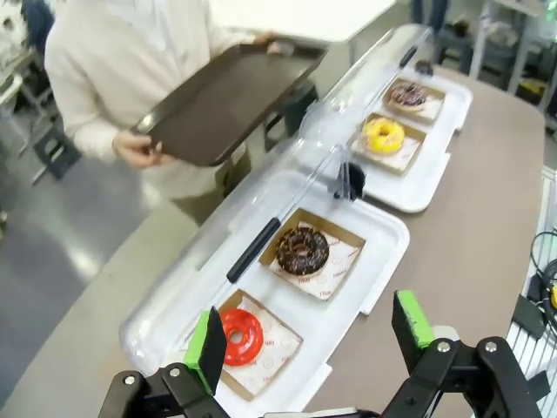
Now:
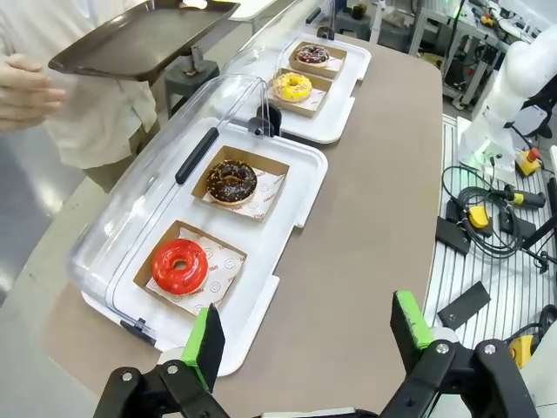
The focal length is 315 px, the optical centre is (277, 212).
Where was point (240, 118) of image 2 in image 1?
[323, 174]
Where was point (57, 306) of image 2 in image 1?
[116, 346]
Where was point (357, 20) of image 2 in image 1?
[459, 38]
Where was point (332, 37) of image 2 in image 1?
[430, 72]
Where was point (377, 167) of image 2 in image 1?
[463, 245]
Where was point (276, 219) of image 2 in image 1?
[342, 301]
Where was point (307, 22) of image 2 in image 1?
[401, 65]
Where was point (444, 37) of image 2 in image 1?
[547, 61]
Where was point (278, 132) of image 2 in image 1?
[360, 195]
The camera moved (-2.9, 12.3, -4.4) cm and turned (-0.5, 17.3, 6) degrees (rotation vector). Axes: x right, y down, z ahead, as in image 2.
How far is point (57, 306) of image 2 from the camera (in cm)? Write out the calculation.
Same point in image 1: (116, 346)
Lens distortion: too large to triangulate
Depth ≈ 45.2 cm
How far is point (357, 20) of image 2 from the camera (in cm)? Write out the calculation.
Same point in image 1: (459, 38)
Lens distortion: too large to triangulate
Depth ≈ 222.2 cm
